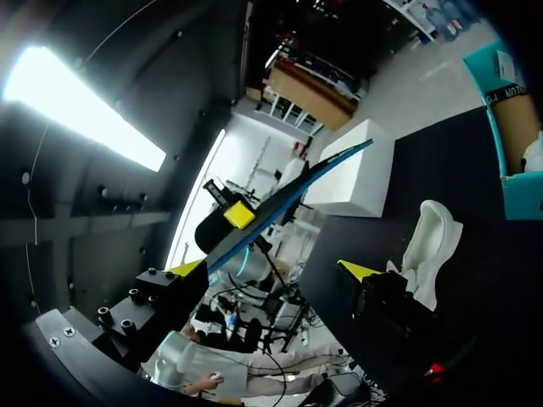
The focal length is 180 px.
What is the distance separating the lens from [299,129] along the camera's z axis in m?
5.10

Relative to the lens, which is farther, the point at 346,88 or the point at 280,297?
the point at 346,88

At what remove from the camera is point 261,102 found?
495.1cm

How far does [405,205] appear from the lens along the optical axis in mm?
407

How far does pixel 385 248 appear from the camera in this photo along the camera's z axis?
1.384 ft

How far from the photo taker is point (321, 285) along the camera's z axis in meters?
0.64

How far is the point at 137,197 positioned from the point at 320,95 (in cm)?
426.7

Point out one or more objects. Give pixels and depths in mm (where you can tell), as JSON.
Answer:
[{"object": "white shoe", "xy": [426, 248]}, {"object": "white box", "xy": [357, 165], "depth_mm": 485}, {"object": "black mat", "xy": [493, 241]}, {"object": "teal shoebox", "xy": [495, 127]}]

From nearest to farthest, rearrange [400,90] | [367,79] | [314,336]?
[314,336] → [400,90] → [367,79]

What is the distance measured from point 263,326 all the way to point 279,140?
185.66 inches

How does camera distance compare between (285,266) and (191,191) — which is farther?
(191,191)

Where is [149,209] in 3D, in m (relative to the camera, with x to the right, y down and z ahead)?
(-2.995, 0.214, 3.635)

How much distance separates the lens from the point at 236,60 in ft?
10.61

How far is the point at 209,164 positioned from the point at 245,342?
4370 mm

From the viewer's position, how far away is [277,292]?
2.29 metres

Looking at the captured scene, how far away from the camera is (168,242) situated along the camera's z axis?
4611mm

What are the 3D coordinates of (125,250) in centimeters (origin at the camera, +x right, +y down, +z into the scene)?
(-367.1, 126.0, 324.9)

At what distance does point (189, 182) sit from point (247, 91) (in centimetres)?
308.4
